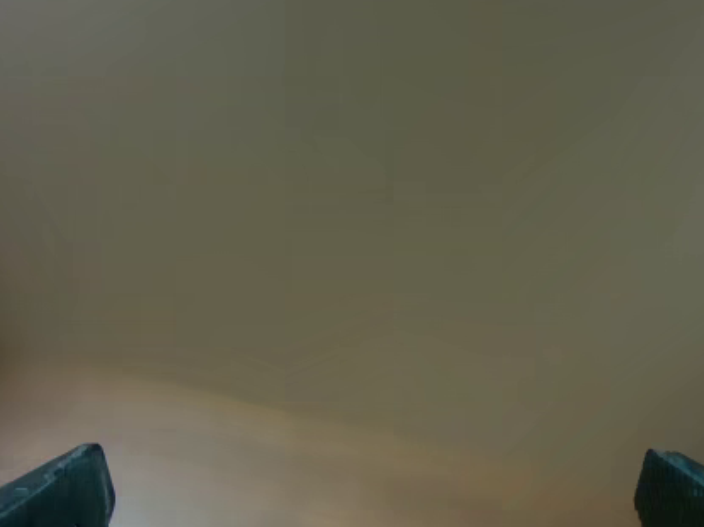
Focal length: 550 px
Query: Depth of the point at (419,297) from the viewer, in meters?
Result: 0.675 m, roughly.
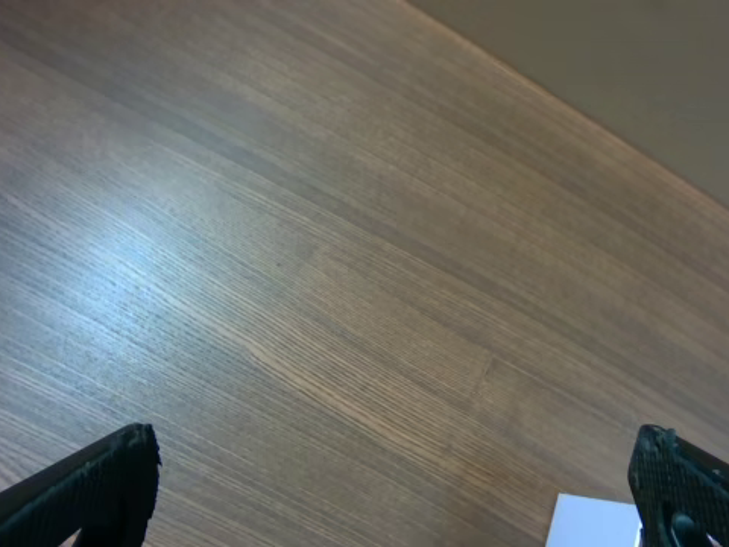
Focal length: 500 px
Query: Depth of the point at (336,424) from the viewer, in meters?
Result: 0.350 m, roughly.
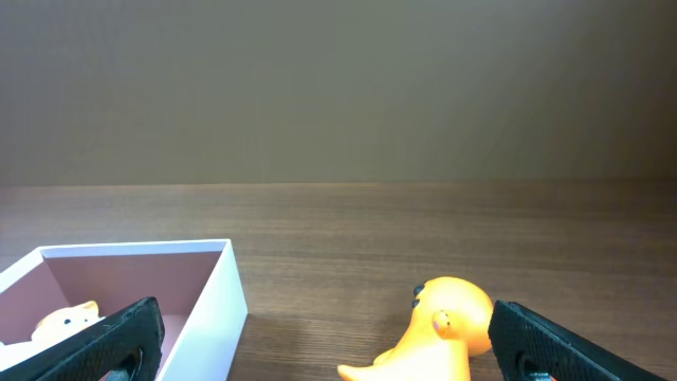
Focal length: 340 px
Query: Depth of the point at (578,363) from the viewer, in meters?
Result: 0.064 m, roughly.
